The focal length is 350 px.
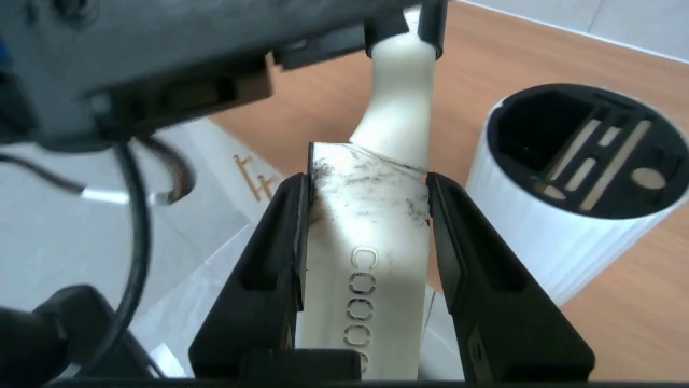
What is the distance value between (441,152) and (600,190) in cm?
29.0

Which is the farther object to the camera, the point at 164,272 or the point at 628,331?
the point at 164,272

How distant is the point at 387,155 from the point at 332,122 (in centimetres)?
50.3

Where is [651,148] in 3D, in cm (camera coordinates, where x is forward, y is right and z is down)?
(26.4, 23.4, -3.5)

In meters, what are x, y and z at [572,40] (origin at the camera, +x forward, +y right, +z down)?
(0.662, 0.435, -0.292)

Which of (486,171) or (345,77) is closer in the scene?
(486,171)

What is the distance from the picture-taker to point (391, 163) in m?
0.139

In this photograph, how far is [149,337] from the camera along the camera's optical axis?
1450 millimetres

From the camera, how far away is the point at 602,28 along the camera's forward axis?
62.8 centimetres

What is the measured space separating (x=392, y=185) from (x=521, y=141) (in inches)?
9.00

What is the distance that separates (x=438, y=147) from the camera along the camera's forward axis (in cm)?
54.1

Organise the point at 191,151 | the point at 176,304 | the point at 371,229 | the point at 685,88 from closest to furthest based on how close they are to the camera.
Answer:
the point at 371,229 → the point at 685,88 → the point at 191,151 → the point at 176,304

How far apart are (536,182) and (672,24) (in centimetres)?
55.0

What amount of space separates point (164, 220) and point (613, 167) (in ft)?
3.686

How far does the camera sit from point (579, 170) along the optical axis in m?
0.268

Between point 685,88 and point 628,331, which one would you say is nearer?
point 628,331

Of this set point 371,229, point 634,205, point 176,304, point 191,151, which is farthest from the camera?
point 176,304

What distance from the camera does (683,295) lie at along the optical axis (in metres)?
0.371

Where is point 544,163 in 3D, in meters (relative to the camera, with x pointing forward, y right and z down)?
(0.295, 0.170, -0.026)

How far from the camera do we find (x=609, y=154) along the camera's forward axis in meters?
0.269

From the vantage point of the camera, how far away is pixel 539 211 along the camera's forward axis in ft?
0.817

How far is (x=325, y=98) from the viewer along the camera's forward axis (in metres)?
0.672

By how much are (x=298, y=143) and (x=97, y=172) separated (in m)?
0.622
